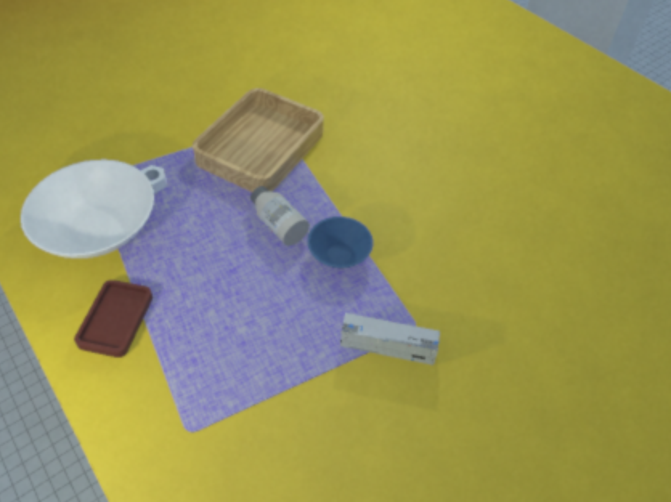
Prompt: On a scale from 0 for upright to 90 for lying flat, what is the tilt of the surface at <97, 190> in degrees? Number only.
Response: 49

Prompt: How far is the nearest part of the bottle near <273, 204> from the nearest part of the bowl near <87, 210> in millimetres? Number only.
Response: 142

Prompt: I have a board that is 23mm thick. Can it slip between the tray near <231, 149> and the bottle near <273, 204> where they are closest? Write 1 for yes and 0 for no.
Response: 0

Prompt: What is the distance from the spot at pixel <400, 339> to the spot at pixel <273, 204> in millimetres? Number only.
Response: 274

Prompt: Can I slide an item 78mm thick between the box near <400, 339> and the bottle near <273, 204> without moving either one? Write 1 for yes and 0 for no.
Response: 1

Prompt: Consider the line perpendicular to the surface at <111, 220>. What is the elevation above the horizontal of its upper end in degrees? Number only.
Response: 90

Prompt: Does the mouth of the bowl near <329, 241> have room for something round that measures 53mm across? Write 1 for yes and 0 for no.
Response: 1

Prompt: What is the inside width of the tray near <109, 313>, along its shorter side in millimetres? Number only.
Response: 58

